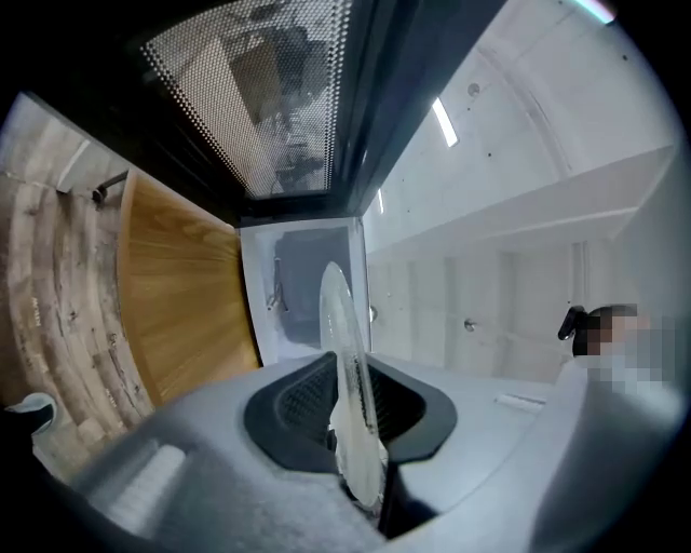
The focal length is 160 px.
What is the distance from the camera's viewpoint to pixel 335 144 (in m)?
0.117

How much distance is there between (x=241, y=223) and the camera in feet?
0.762

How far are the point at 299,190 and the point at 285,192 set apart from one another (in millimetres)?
19

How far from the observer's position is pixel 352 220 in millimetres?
286

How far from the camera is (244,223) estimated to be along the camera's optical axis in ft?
0.774

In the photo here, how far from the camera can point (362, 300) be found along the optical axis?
30.8 centimetres

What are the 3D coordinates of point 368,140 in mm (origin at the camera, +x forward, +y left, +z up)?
(110, -18, 106)

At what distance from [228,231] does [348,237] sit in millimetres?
213

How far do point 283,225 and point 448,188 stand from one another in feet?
11.509

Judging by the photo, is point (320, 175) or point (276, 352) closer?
point (320, 175)

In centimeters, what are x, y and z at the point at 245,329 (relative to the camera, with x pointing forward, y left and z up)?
(27.5, 19.2, -11.1)

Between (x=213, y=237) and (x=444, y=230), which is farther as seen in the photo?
(x=444, y=230)

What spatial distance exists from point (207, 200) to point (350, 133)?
0.548 feet

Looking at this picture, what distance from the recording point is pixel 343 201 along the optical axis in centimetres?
22.3

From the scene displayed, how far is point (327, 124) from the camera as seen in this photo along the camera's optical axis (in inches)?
3.76

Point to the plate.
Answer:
[349,355]

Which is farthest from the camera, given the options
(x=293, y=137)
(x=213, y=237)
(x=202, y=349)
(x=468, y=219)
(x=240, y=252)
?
(x=468, y=219)

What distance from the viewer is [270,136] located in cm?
9.9
